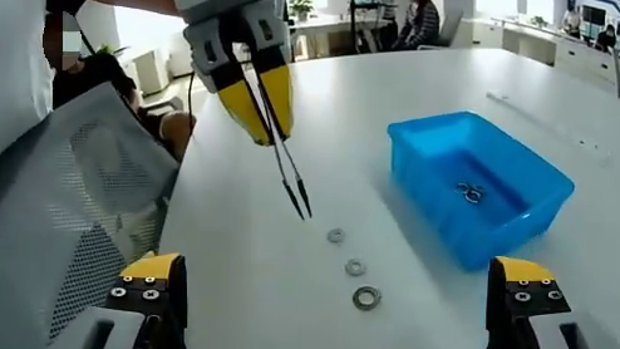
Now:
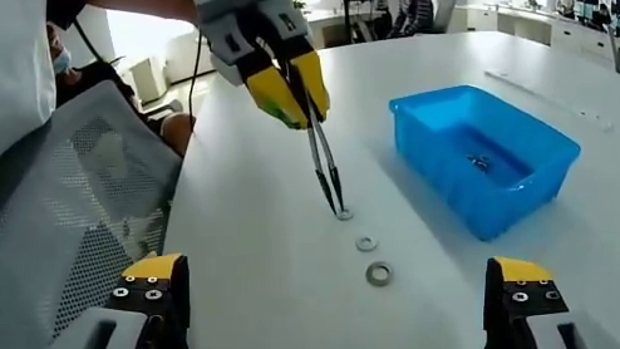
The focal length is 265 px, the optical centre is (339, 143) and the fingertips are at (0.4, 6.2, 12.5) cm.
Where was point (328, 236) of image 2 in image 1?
[317, 256]
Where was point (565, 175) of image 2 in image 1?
[557, 211]
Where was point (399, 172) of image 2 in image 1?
[393, 198]
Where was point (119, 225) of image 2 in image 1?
[113, 219]
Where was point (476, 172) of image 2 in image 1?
[468, 204]
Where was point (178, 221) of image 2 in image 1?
[175, 224]
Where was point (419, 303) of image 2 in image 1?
[406, 326]
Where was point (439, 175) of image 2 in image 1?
[432, 203]
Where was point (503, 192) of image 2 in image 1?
[493, 228]
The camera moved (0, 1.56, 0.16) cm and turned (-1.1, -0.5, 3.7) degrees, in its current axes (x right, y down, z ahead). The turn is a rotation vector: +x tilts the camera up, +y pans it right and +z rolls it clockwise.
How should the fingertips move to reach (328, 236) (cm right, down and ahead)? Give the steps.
Match in image 1: (317, 256)
Lens distortion: too large to triangulate
Depth by eye ≈ 19.6 cm
Right of the camera ≈ -0.9 cm
Down from the camera ≈ 7.2 cm
From the fingertips = (right, down, depth) - fingertips = (-0.9, 7.2, 19.6) - (0.4, 6.2, 12.5) = (-1.3, 1.0, 7.1) cm
Would closing now pinch that exact spot? no
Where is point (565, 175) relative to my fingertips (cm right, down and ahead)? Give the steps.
Match in image 1: (557, 211)
Lens distortion: too large to triangulate
Depth by eye ≈ 16.4 cm
Right of the camera ≈ 19.3 cm
Down from the camera ≈ 2.7 cm
From the fingertips = (right, down, depth) - fingertips = (19.3, 2.7, 16.4) - (0.4, 6.2, 12.5) = (18.9, -3.5, 3.9) cm
Would closing now pinch that exact spot? no
